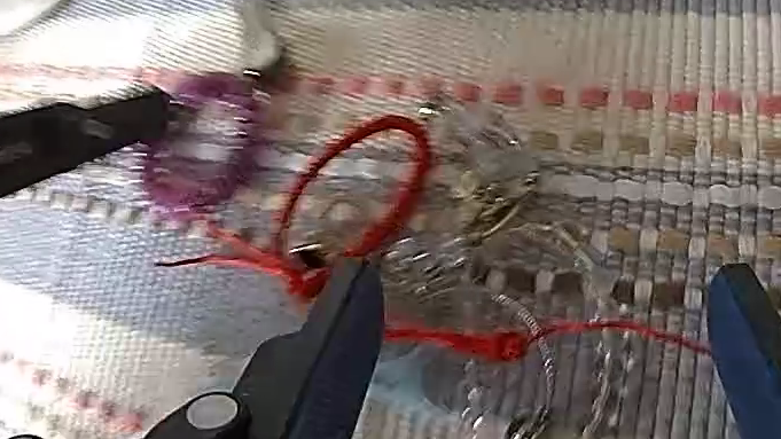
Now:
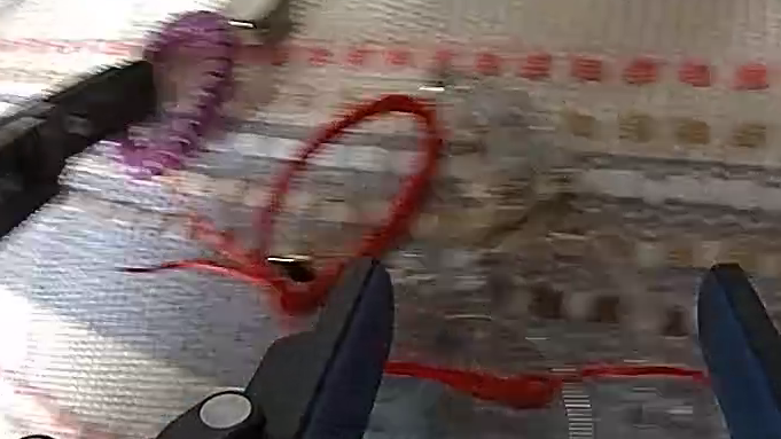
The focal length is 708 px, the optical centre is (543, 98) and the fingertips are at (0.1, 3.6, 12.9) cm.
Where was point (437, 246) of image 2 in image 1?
[428, 237]
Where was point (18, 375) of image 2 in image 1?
[37, 365]
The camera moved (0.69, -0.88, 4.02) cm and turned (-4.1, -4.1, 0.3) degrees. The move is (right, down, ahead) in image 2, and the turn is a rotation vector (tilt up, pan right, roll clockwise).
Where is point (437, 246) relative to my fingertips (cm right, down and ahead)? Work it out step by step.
Match in image 1: (428, 237)
Lens distortion: small
Without the rotation = (428, 237) rotated by (4.1, 4.1, -0.3) degrees = (481, 184)
Shift in y = 184 - 246 = -62 px
Pixels from centre = 184 - 98 = 86 px
Depth = (focal length * move down - pixels from centre * move ahead) / shift = (708 * (-0.88) - 86 * 4.02) / (-62) = (-623.04 - 345.72) / (-62) = -968.76 / (-62) = 15.6 cm
Right of the camera = (x - centre x) * depth / focal length = (437 - 543) * 15.6 / 708 = -2.3 cm
Down from the camera = (y - centre y) * depth / focal length = (246 - 98) * 15.6 / 708 = 3.3 cm
Offset = (right, down, depth) - fingertips = (-2.3, 3.3, 15.6) - (0.1, 3.6, 12.9) = (-2.4, -0.3, 2.7) cm
Between the fingers? no
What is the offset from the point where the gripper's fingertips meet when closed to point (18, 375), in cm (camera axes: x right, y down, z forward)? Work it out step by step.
Match in image 1: (37, 365)
Lens distortion: too large to triangulate
Depth by eye: about 17.4 cm
Right of the camera: about -17.5 cm
Down from the camera: about 9.3 cm
Offset = (right, down, depth) - fingertips = (-17.5, 9.3, 17.4) - (0.1, 3.6, 12.9) = (-17.6, 5.7, 4.5) cm
Between the fingers? no
